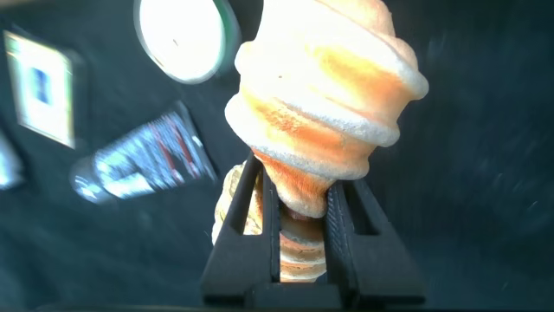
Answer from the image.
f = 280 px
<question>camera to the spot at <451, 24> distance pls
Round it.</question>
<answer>about 0.18 metres</answer>
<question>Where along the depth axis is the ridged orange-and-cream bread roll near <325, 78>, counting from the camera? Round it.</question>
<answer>about 0.08 metres</answer>
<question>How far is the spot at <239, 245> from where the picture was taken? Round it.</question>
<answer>about 0.08 metres</answer>
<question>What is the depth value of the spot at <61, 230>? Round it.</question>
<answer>about 0.38 metres</answer>
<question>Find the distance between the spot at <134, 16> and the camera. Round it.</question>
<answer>about 0.24 metres</answer>
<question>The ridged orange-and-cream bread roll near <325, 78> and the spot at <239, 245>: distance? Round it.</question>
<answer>about 0.05 metres</answer>
